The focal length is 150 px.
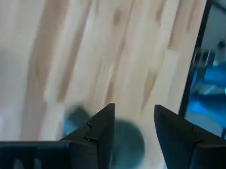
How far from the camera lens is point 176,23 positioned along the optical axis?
0.43 metres

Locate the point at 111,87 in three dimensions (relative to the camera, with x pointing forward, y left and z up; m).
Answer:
(0.379, 0.002, -0.009)

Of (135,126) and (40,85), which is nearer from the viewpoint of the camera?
(40,85)

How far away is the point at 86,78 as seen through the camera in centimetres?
36.1

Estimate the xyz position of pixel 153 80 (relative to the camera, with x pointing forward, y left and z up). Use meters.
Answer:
(0.415, -0.112, 0.011)

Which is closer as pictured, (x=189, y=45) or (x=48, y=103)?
(x=48, y=103)

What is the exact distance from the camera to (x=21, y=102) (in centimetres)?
32.5

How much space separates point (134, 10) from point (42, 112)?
1.076 feet

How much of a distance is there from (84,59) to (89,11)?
11.2 cm

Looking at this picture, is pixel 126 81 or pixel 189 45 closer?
pixel 126 81

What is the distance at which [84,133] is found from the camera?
64 millimetres

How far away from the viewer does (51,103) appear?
341 mm

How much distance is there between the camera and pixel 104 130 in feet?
0.22

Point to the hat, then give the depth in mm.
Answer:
(128, 137), 369 mm

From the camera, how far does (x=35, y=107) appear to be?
0.33m

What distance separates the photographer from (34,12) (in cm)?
32.2

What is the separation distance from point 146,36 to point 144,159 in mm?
338

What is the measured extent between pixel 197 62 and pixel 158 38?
0.431ft
